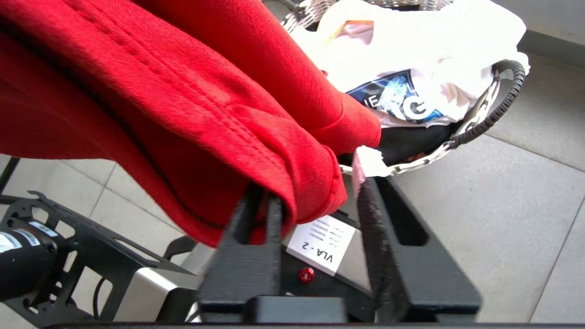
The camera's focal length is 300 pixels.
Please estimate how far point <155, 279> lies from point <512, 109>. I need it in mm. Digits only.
868
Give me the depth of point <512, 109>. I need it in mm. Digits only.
749
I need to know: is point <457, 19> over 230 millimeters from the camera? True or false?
True.
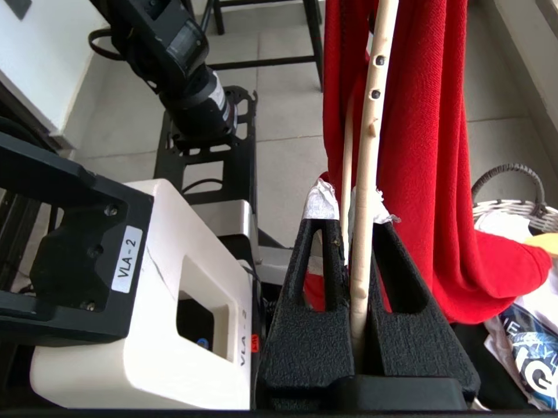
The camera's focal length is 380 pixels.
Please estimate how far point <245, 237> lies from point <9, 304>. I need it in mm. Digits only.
325
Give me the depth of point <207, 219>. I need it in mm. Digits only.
510
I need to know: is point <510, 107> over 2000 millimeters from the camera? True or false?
False.
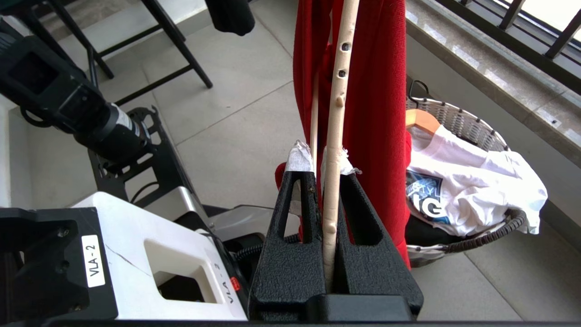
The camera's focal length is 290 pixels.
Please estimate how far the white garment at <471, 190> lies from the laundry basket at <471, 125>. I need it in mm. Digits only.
167
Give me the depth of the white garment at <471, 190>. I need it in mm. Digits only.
546
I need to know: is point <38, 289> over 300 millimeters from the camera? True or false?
False.
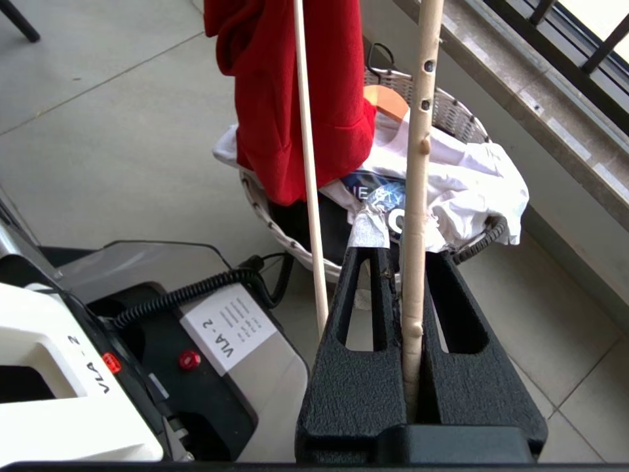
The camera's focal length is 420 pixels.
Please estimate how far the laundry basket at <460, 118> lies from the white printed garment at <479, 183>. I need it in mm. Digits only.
139
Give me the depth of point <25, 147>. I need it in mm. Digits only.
1005
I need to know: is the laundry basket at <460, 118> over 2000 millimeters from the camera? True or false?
False.
